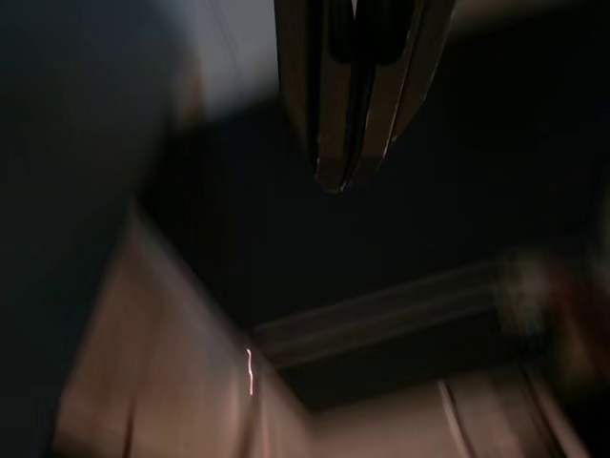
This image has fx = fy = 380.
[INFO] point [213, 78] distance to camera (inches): 31.4
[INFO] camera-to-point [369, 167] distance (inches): 3.7
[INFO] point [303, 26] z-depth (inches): 2.6
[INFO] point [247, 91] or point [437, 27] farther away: point [247, 91]
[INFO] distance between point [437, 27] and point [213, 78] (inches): 32.2
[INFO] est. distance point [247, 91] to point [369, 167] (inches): 30.9
